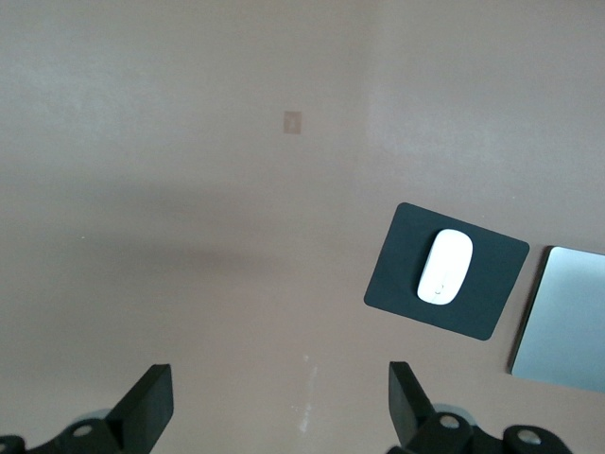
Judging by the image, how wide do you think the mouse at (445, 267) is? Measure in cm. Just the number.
6.0
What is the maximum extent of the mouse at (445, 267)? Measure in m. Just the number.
0.109
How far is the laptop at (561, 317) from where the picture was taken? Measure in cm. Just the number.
54.3
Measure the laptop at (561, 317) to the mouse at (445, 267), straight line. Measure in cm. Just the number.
20.6
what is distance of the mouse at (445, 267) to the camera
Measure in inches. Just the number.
20.1
